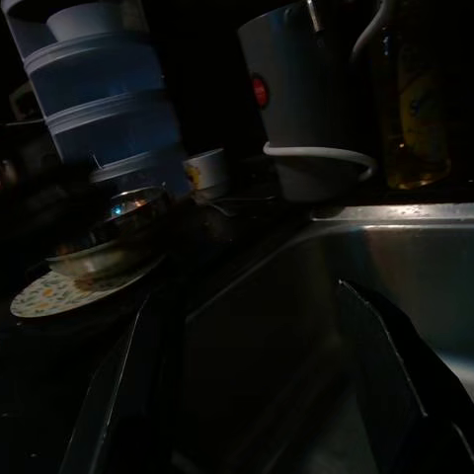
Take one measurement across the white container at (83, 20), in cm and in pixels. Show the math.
True span ≈ 12.8 cm
Edge pixels: (49, 26), (121, 14)
Span in the image = √((121 - 49)² + (26 - 14)²) = 73 px
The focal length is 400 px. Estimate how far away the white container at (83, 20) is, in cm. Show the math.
Depth = focal length × true span / span in the image = 400 × 12.8 / 73 = 70.1 cm
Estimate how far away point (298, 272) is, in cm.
51.1
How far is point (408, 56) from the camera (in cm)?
42.5
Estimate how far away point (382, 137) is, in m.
0.476
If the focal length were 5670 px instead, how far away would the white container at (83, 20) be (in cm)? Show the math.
Depth = focal length × true span / span in the image = 5670 × 12.8 / 73 = 994.2 cm
